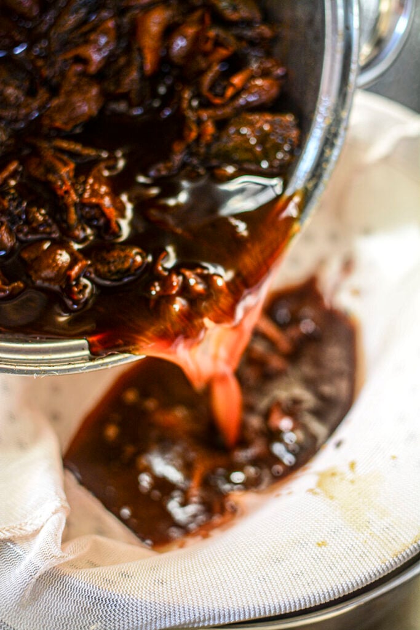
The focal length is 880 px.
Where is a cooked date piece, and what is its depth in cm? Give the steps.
Pixel: (257, 142)
Endpoints: (210, 149), (299, 135)
Apparent span = √((299 − 210)² + (149 − 135)²) = 90 px
Physical span ≈ 3.7 cm
Distance = focal length × physical span / apparent span = 880 × 3.7 / 90 = 36.2 cm
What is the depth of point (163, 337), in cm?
33.1
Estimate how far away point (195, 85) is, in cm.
36.4
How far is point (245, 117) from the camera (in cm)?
36.3
